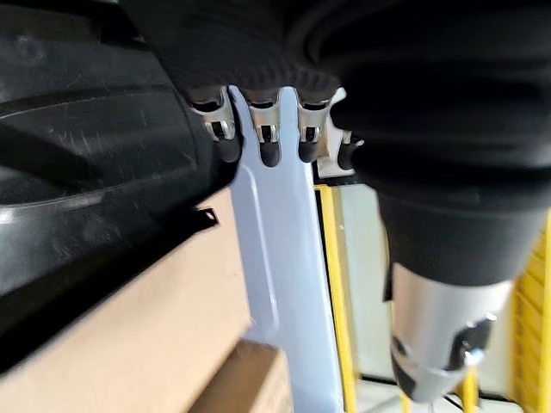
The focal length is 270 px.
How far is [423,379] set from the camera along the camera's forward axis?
73 millimetres

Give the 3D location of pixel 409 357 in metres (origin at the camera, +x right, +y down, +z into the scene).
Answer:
(0.035, 0.037, 0.074)

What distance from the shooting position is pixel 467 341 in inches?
2.59

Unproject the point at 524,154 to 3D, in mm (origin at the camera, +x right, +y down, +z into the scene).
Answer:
(41, -11, 46)

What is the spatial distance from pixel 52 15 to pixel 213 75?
15.4 cm

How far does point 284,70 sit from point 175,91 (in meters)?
0.216

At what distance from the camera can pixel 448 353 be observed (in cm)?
6.8

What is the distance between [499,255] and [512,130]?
0.98 inches

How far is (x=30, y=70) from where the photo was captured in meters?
0.153

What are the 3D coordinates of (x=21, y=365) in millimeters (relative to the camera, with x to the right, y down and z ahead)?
(-120, 66, 122)

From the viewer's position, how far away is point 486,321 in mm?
64

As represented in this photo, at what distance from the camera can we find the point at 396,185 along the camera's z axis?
0.058 metres

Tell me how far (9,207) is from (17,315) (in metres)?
0.058

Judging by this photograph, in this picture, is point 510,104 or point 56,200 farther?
point 56,200

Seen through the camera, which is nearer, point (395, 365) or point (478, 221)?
point (478, 221)

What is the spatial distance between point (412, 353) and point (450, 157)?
0.173 ft

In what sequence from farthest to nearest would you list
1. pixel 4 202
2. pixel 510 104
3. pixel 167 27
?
pixel 4 202, pixel 167 27, pixel 510 104

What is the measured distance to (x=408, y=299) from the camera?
0.229ft

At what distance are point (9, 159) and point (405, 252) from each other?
20.0 centimetres

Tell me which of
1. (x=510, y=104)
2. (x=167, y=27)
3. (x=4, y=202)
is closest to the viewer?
(x=510, y=104)

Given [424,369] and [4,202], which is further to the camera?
[4,202]

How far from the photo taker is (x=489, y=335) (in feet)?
0.219

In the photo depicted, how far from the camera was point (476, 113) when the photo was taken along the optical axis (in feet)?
0.146
